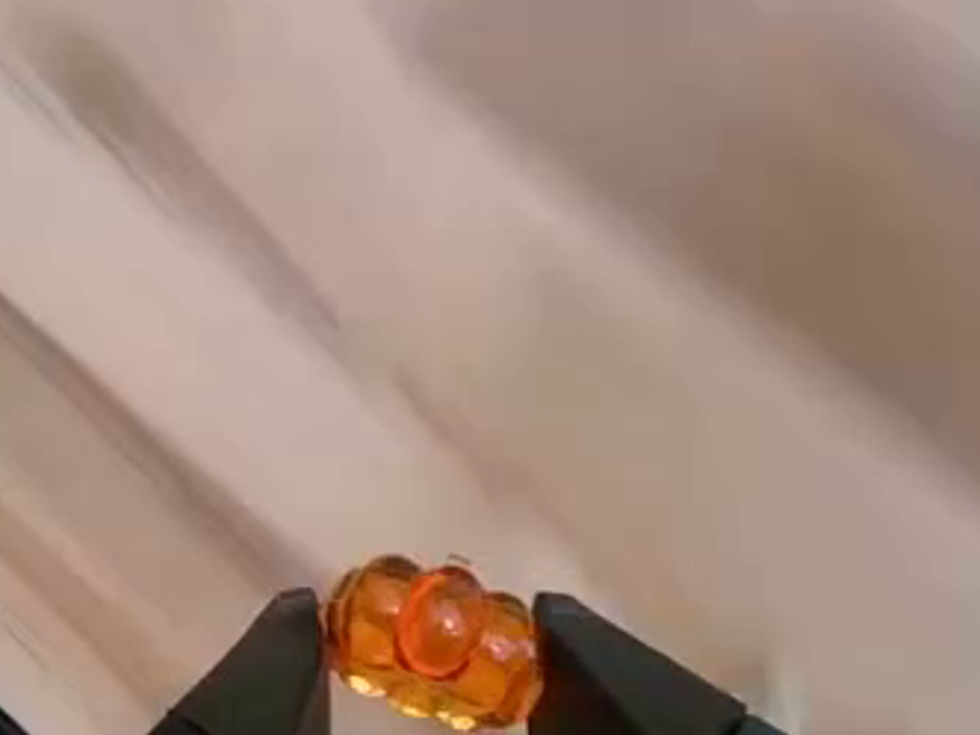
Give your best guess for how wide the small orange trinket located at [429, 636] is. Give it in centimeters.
roughly 1.5 cm
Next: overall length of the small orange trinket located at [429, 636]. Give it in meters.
roughly 0.022 m
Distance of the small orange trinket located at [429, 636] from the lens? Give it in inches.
roughly 3.6 in
